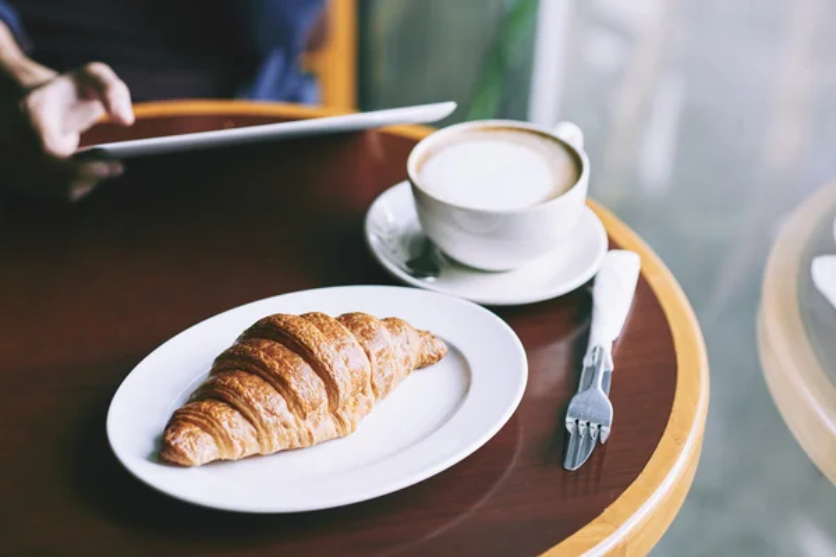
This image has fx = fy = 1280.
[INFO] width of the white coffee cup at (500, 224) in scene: 11 cm
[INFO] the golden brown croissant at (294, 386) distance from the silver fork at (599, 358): 19 cm
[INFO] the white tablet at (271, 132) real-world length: 25 cm
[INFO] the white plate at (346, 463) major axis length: 23 cm
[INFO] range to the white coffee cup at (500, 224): 80 cm
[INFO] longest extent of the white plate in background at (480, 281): 15 cm
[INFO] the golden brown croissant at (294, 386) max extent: 16 cm
